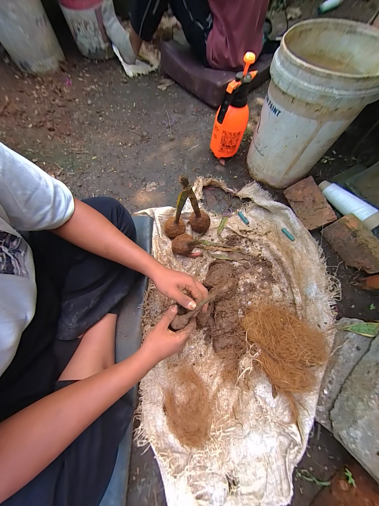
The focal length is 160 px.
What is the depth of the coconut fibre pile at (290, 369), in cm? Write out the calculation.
Edge pixels: (242, 318), (298, 414)
True span ≈ 31.0 cm
Span in pixels = √((298 - 242)² + (414 - 318)²) = 111 px
Distance from the camera = focal length · true span / span in pixels = 160 · 31.0 / 111 = 44.7 cm
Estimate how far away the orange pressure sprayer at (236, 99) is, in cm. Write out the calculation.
Edge pixels: (251, 52), (220, 158)
True span ≈ 43.0 cm
Span in pixels = √((251 - 220)² + (158 - 52)²) = 110 px
Distance from the camera = focal length · true span / span in pixels = 160 · 43.0 / 110 = 62.5 cm
